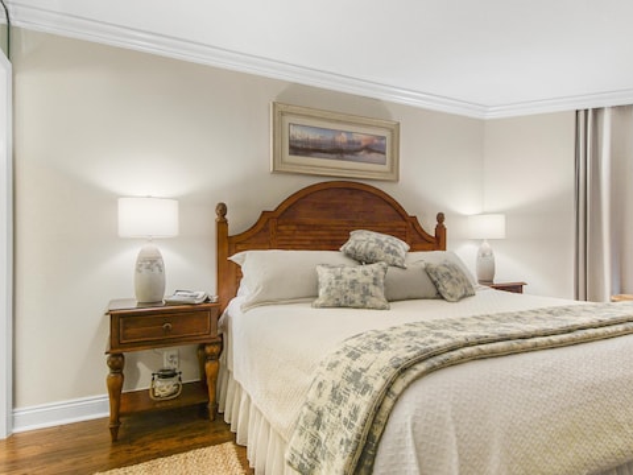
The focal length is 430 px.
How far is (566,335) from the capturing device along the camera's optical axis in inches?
59.4

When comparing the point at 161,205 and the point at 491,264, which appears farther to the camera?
the point at 491,264

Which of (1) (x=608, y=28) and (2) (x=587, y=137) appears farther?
(2) (x=587, y=137)

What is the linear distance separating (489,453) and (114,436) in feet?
6.64

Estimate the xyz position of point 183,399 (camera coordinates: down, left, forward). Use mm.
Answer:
(971, 791, 2630)

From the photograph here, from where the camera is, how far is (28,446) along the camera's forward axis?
2.32 m

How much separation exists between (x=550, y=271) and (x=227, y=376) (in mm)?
3057

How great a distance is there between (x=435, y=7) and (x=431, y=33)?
12.7 inches

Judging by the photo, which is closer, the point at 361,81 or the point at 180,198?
the point at 180,198

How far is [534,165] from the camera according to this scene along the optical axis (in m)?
3.97

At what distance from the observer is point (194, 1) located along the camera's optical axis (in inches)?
94.2

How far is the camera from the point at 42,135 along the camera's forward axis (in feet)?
8.53

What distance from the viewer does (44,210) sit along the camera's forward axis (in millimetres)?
2599

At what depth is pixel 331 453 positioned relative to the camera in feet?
3.88

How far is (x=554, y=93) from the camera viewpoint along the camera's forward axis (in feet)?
12.1

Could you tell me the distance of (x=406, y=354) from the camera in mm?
1251

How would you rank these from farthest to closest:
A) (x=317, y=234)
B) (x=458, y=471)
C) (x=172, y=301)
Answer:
(x=317, y=234) > (x=172, y=301) > (x=458, y=471)

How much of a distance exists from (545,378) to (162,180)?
8.09ft

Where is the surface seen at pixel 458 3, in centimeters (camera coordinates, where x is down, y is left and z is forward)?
(-129, -78, 232)

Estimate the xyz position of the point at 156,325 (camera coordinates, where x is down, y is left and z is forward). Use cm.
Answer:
(48, 87, 240)

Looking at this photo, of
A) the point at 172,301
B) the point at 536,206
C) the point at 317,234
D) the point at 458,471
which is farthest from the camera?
the point at 536,206

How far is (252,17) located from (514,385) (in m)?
2.37

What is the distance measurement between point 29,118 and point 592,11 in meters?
3.27
